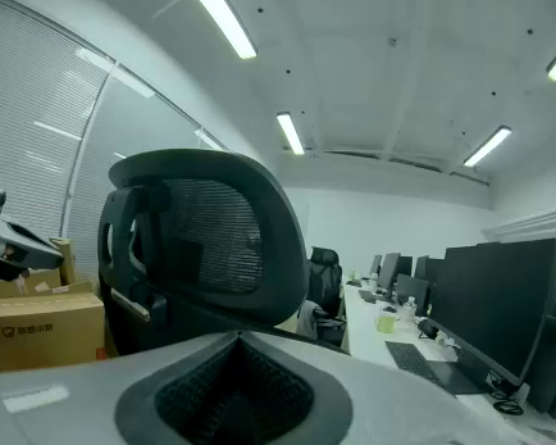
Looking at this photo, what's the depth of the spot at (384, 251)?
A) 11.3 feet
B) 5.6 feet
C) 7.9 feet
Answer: A) 11.3 feet
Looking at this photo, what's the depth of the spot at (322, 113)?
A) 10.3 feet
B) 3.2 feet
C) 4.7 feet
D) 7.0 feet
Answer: A) 10.3 feet
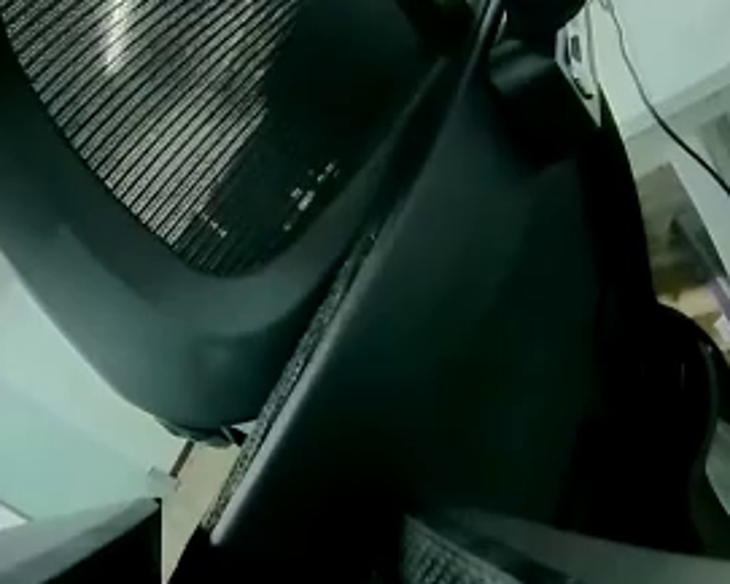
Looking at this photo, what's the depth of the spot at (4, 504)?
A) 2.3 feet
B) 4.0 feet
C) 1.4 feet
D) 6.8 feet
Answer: D) 6.8 feet
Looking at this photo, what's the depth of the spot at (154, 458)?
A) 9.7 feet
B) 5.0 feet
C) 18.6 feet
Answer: A) 9.7 feet
